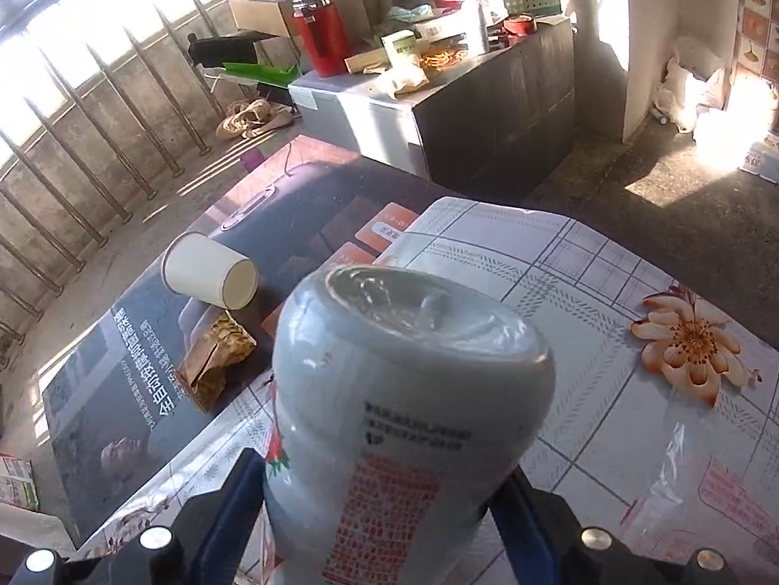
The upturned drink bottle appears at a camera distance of 7 cm.
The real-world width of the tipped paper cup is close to 6 cm.
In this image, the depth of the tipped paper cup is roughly 37 cm.
